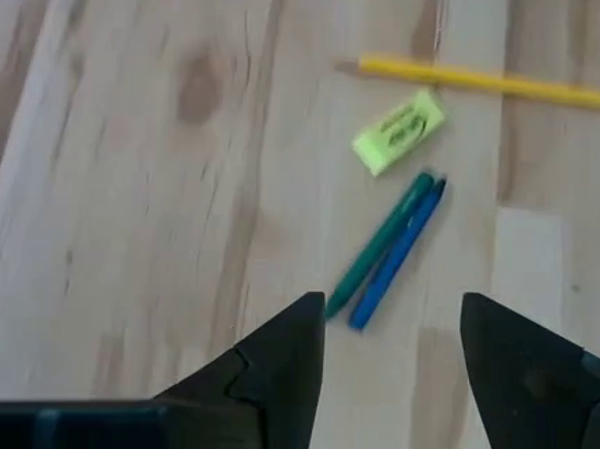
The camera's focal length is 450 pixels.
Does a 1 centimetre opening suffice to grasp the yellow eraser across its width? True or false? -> False
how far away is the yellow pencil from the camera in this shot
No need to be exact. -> Roughly 24 centimetres.
